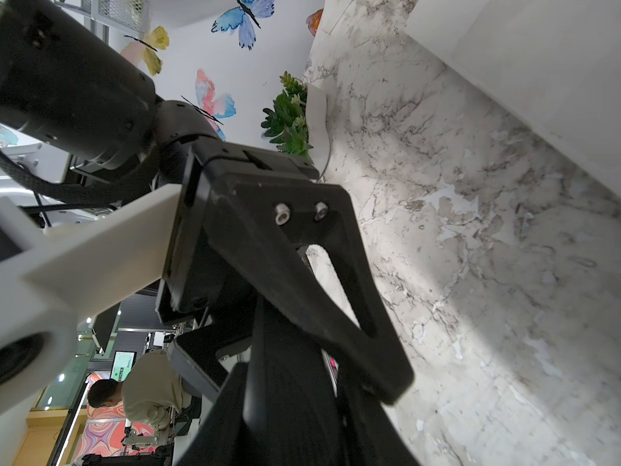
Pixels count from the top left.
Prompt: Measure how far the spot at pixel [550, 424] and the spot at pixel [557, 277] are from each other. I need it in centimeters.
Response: 6.5 centimeters

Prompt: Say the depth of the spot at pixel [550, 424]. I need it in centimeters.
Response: 13.2 centimeters

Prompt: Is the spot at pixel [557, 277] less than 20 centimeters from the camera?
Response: Yes

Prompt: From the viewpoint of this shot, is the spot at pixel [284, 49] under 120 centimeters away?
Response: Yes

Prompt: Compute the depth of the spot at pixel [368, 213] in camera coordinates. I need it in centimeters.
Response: 27.9 centimeters

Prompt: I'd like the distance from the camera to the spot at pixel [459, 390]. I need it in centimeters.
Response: 17.0 centimeters

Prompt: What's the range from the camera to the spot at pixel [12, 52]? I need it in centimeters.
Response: 7.9 centimeters

